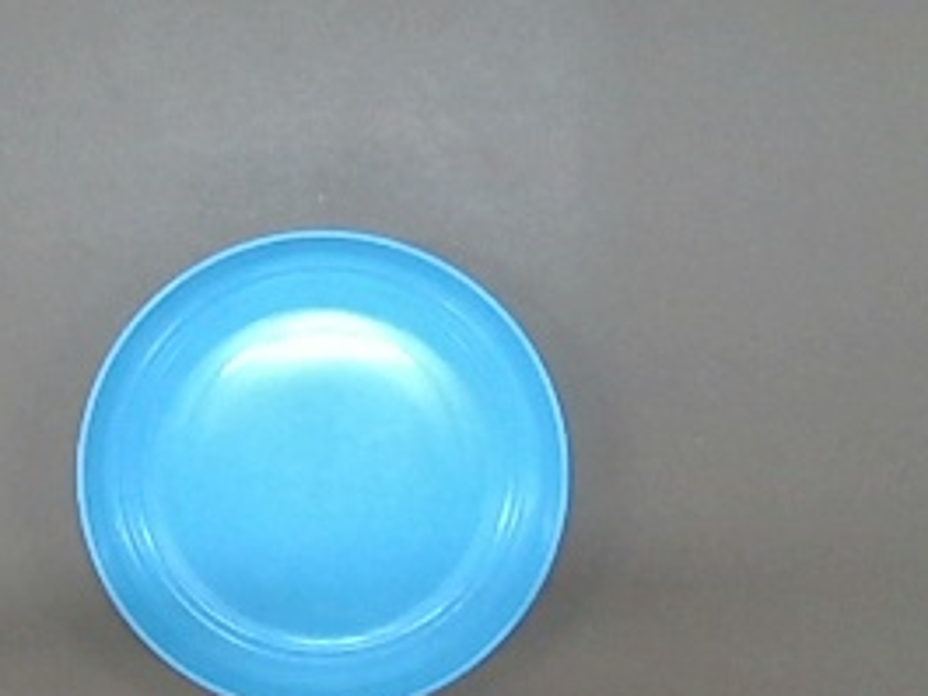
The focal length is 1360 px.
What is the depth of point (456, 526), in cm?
56.8
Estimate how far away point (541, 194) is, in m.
0.560
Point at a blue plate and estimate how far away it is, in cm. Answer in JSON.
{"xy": [327, 473], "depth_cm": 56.6}
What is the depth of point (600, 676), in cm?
57.8
